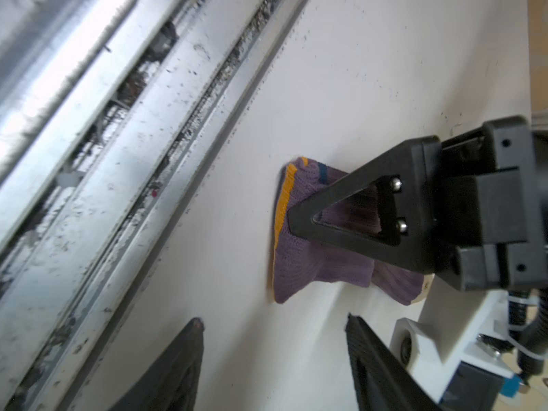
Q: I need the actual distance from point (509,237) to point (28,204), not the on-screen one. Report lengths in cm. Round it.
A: Approximately 19 centimeters.
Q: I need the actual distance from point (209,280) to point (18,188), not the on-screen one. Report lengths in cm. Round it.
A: Approximately 9 centimeters.
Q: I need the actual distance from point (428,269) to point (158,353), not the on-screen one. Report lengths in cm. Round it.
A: Approximately 15 centimeters.
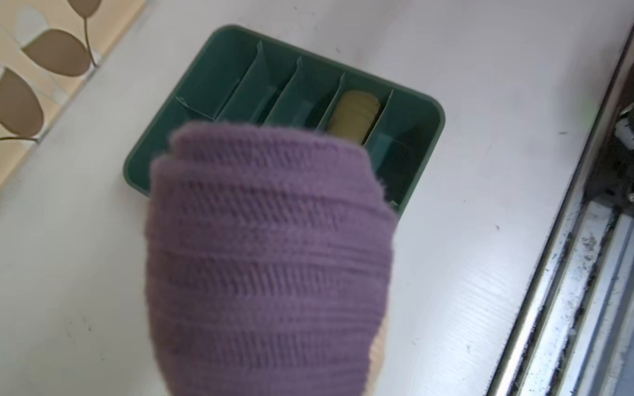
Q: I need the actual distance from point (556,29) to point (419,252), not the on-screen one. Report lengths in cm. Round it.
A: Approximately 35 centimeters.
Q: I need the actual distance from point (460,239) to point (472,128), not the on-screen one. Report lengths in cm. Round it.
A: Approximately 14 centimeters.
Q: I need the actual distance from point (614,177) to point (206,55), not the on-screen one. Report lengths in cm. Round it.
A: Approximately 49 centimeters.
